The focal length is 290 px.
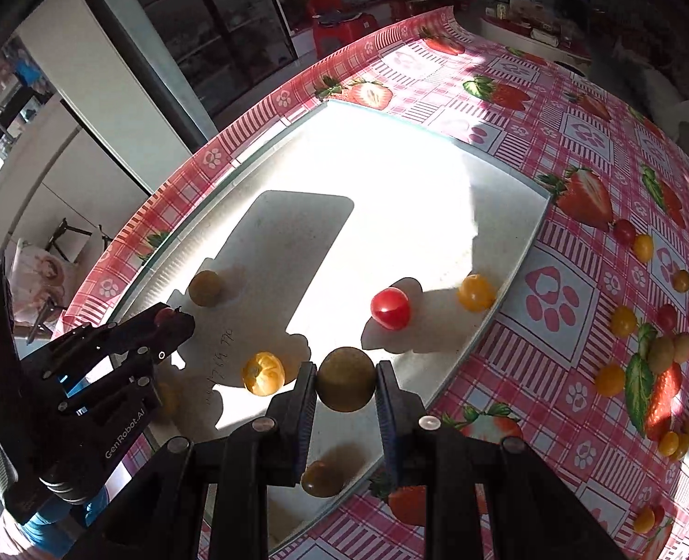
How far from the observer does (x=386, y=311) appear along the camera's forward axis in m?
0.149

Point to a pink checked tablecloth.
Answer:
[560,136]

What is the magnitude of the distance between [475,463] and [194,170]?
0.269 metres

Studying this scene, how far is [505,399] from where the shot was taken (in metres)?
0.133

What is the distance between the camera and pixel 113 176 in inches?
35.30

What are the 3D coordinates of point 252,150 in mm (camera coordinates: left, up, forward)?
(87, 124, 242)

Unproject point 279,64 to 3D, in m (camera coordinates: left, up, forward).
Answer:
(0.441, 1.505, 1.518)

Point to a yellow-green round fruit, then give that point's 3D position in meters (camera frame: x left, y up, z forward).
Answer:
[347, 379], at (-0.001, -0.038, 0.104)

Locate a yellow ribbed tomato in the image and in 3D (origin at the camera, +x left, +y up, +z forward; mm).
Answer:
[263,373], at (43, -49, 142)

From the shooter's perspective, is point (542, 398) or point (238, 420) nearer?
point (542, 398)

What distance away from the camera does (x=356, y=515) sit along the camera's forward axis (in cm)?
12.0

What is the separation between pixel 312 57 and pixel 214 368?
2.260 m

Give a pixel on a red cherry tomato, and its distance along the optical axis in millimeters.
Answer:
[389, 308], 149 millimeters

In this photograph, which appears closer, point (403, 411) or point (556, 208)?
point (403, 411)

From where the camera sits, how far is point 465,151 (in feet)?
0.584

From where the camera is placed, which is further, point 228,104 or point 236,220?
point 228,104

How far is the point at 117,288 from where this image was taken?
0.646 ft

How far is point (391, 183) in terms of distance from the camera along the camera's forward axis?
208 millimetres

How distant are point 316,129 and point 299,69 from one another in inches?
75.99

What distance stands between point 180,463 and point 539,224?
0.200 m

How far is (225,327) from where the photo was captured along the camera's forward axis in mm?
182
